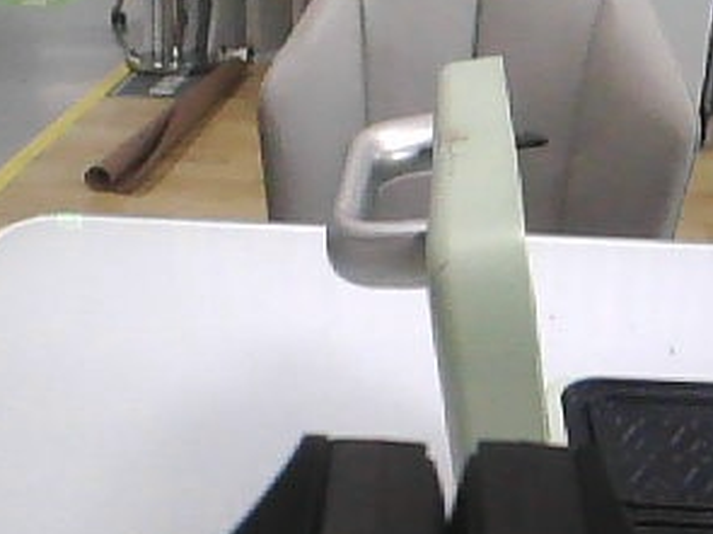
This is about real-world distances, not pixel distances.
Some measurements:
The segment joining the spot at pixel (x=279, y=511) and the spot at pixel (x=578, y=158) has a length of 128.0 cm.
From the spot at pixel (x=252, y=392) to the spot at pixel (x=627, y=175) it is 70.3 cm.
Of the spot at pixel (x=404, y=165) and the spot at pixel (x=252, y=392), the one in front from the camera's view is the spot at pixel (x=404, y=165).
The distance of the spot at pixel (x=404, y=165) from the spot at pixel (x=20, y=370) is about 36.7 cm.
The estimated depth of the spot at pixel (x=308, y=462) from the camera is 10.9 cm.
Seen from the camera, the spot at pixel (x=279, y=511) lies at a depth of 10.2 cm.
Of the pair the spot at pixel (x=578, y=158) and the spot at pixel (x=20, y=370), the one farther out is the spot at pixel (x=578, y=158).
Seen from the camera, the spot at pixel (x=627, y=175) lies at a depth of 130.5 cm.
